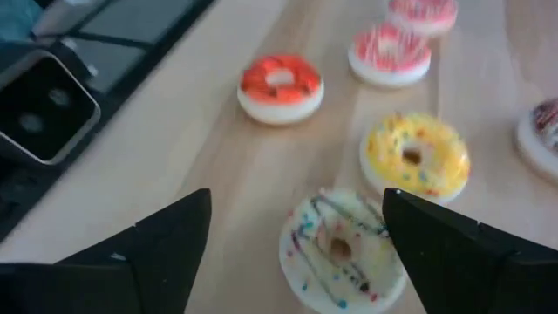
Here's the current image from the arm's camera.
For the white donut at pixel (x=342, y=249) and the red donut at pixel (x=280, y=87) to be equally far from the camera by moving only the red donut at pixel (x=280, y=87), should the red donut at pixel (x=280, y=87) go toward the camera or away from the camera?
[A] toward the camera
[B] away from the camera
A
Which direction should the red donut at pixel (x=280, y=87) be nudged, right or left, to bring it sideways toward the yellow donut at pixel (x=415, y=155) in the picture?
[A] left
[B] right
B
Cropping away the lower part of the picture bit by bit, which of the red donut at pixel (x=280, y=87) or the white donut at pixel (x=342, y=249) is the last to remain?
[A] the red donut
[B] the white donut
A
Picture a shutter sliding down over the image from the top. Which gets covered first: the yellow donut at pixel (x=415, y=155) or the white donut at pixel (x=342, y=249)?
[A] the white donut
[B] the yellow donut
B
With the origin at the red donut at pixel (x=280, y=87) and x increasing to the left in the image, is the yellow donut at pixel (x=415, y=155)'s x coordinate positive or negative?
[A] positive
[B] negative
B
